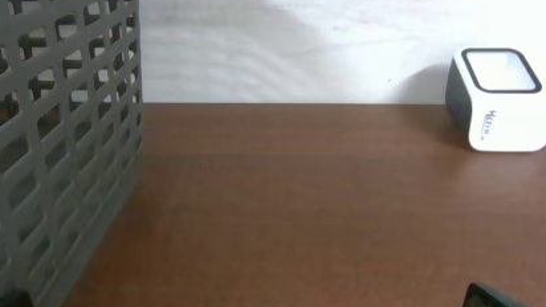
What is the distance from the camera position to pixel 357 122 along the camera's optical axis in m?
0.576

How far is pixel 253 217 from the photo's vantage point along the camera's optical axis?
1.307 feet

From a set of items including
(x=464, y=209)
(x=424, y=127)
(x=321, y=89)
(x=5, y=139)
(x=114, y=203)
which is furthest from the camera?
(x=321, y=89)

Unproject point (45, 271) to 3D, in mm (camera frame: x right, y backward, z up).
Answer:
(-144, -264, -75)

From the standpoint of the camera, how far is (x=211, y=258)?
350mm

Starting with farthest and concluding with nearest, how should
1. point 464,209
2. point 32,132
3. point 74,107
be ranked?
1. point 464,209
2. point 74,107
3. point 32,132

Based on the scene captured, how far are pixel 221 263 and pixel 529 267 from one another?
0.800 feet

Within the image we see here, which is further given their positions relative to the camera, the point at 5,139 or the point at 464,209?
the point at 464,209

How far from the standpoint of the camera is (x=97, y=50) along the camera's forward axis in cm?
32.0

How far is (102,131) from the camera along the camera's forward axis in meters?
0.334

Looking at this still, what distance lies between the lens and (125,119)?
1.231ft

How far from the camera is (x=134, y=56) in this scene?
0.385m

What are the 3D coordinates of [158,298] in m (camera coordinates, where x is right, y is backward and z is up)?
(-0.085, -0.313, -0.108)

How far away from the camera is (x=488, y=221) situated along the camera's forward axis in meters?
0.396

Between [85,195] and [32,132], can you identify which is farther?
[85,195]

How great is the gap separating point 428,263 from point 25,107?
307 mm

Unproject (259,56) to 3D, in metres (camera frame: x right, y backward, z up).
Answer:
(-0.020, -0.606, 0.137)

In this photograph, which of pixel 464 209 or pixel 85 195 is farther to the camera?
pixel 464 209

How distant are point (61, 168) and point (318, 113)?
1.288ft

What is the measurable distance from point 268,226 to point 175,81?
32.7 centimetres

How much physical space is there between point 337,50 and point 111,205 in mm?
374

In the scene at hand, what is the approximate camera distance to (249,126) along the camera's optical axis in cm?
56.8

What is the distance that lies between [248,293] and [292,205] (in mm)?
116
